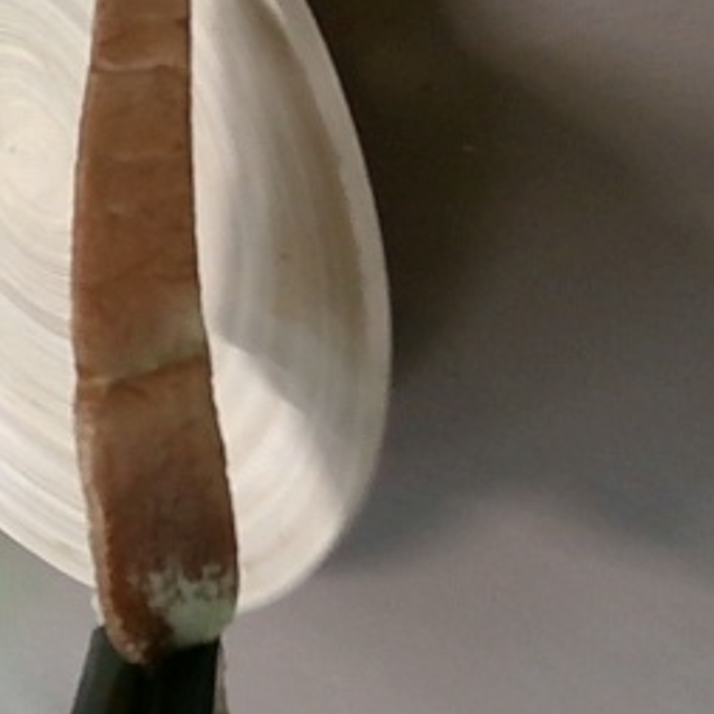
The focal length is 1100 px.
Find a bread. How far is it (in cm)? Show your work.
Location: (148, 424)
Endpoints: (74, 310), (197, 300)
Size in pixels = √((197 − 74)² + (310 − 300)²) = 123 px
True size ≈ 1.7 cm
Distance from the camera = focal length × true size ÷ size in pixels = 1100 × 1.7 ÷ 123 = 15.2 cm
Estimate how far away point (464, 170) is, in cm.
25.2
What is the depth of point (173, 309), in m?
0.15
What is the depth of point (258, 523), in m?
0.28
